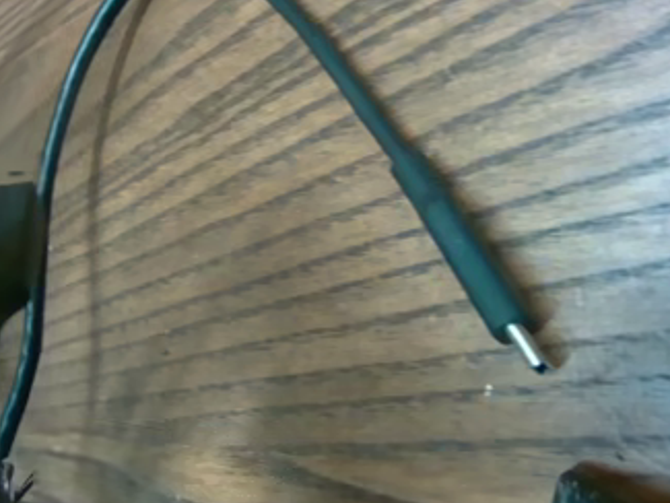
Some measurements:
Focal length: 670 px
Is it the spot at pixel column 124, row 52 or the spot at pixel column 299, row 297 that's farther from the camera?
the spot at pixel column 124, row 52
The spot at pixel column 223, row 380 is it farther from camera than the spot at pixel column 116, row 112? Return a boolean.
false
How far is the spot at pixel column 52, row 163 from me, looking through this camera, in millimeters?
192 mm
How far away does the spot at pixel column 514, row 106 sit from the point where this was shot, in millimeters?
109 mm
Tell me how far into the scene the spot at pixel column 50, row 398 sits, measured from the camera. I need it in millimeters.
192 mm
